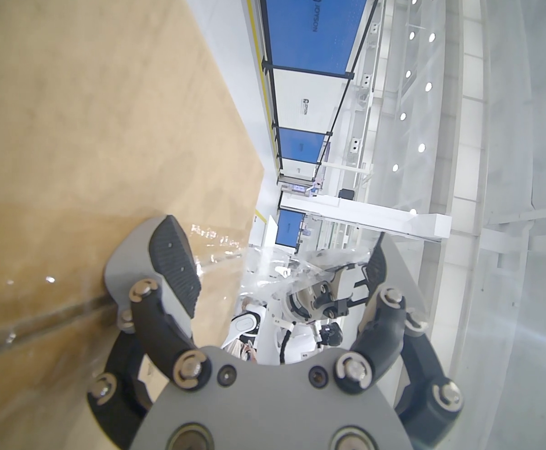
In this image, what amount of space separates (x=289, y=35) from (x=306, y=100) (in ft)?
3.372

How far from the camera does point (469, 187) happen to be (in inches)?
222.50

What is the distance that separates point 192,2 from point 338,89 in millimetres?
2175

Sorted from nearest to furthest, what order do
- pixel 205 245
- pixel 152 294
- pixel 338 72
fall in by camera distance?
pixel 152 294
pixel 205 245
pixel 338 72

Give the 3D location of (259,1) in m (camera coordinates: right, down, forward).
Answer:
(-0.136, -2.183, 1.975)

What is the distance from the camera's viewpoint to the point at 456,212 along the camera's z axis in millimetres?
5744

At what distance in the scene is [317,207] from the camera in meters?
6.987

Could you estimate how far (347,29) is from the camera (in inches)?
79.27

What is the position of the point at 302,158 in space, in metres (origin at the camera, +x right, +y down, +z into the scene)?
(0.711, -1.609, 5.227)

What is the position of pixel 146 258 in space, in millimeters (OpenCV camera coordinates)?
(-48, 13, 81)

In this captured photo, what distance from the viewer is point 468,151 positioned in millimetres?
5566

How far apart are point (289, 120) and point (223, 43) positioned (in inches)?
90.61

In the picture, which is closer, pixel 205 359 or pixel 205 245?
pixel 205 359

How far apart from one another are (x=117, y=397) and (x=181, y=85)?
0.119 m

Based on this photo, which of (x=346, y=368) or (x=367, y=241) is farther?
(x=367, y=241)

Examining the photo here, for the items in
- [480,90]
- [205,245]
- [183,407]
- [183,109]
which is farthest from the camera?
[480,90]

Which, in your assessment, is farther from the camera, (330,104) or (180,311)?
(330,104)

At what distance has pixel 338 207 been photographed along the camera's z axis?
681.3 centimetres

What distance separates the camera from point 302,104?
3292 millimetres

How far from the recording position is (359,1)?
1727mm

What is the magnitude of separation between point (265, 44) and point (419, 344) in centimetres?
313.4

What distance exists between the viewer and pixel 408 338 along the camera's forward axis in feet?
0.241

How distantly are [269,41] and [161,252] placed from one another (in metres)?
3.065
